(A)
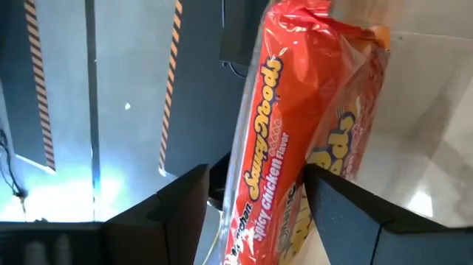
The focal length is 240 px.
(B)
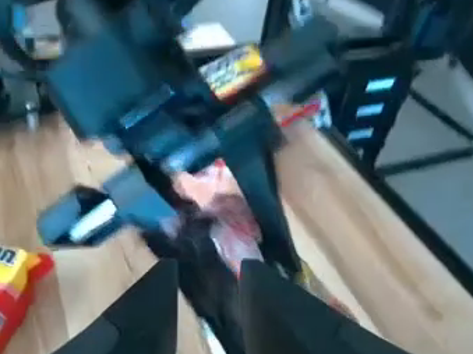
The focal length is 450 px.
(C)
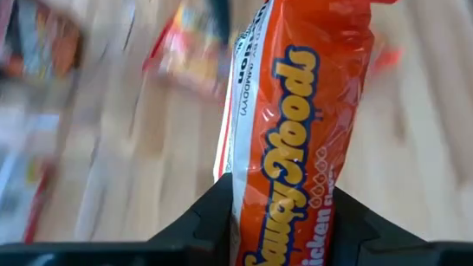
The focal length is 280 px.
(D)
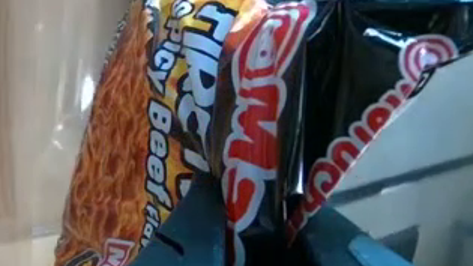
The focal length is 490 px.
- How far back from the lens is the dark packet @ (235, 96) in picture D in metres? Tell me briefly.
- Depth: 0.086 metres.
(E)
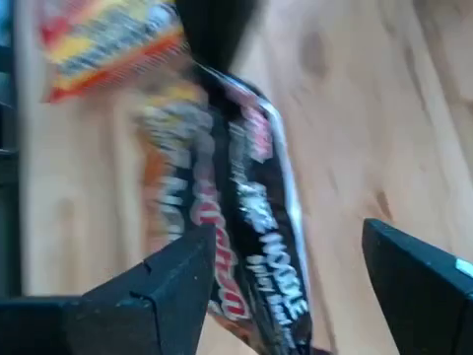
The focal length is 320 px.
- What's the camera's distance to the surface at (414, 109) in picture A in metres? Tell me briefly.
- Approximately 0.161 metres.
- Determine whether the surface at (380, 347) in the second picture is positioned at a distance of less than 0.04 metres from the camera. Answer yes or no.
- No.
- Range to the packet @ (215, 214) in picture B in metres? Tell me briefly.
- About 0.217 metres.
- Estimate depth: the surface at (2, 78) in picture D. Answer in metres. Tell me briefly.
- Depth: 0.197 metres.
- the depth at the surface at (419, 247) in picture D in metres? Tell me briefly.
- Looks like 2.705 metres.
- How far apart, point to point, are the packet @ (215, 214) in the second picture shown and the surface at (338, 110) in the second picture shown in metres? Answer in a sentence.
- My estimate is 0.497 metres.
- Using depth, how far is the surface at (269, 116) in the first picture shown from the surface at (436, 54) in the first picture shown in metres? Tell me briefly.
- Roughly 0.131 metres in a straight line.
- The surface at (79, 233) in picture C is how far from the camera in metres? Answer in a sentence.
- The surface at (79, 233) in picture C sits about 0.335 metres away.
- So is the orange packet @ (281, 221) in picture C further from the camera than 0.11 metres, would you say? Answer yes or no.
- No.
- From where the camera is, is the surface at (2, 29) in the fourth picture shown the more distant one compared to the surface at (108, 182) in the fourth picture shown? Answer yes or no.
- Yes.
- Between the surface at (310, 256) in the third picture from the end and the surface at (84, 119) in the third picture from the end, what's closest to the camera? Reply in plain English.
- The surface at (310, 256) in the third picture from the end, it seems.
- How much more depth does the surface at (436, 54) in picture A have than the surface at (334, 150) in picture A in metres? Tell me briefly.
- Something like 0.035 metres.
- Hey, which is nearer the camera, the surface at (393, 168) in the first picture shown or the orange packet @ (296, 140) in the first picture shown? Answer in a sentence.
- Pretty sure it's the orange packet @ (296, 140) in the first picture shown.
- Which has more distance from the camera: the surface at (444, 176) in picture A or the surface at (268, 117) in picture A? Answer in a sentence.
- The surface at (444, 176) in picture A is more distant.
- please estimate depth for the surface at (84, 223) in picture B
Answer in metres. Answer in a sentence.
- It's about 0.238 metres away.
